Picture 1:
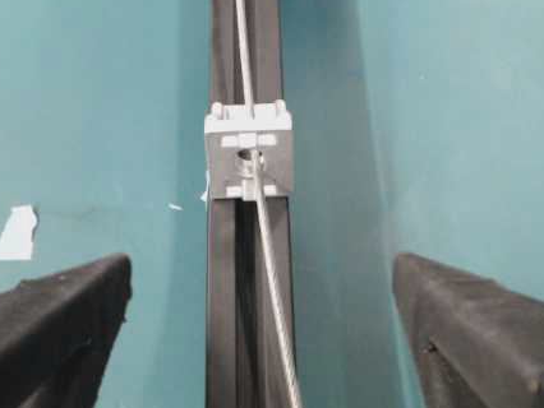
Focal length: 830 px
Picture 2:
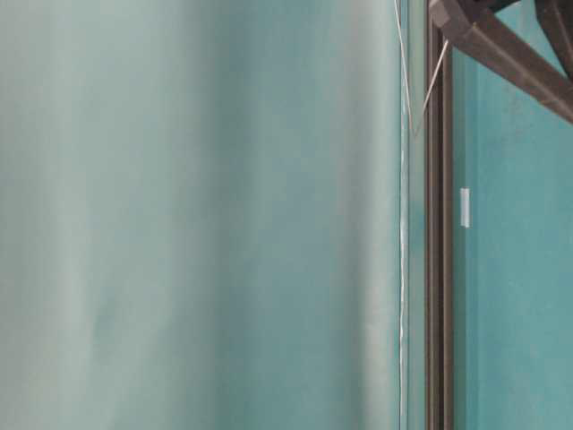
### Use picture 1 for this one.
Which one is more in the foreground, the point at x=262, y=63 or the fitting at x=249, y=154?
The fitting at x=249, y=154 is nearer the lens.

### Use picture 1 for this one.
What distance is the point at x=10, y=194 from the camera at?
24.9 cm.

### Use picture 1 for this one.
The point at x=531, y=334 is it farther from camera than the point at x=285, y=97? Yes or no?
No.

